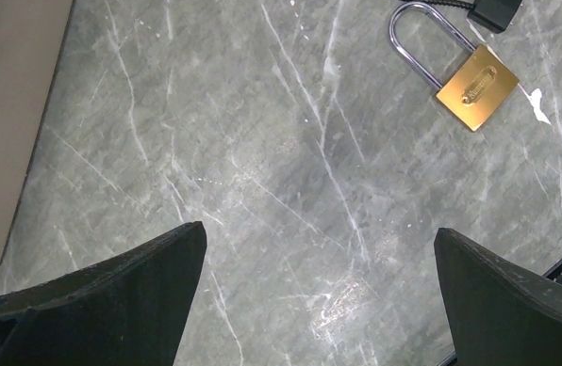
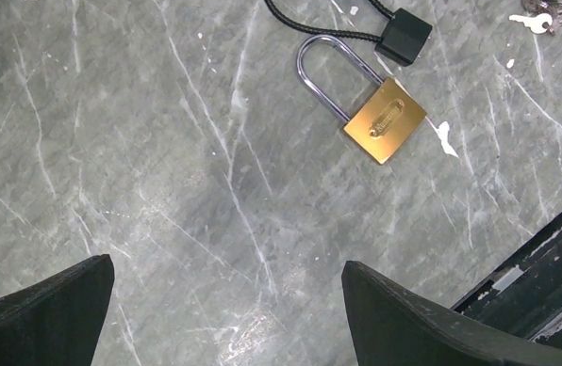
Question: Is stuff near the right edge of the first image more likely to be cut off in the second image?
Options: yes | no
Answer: no

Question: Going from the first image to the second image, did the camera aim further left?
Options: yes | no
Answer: no

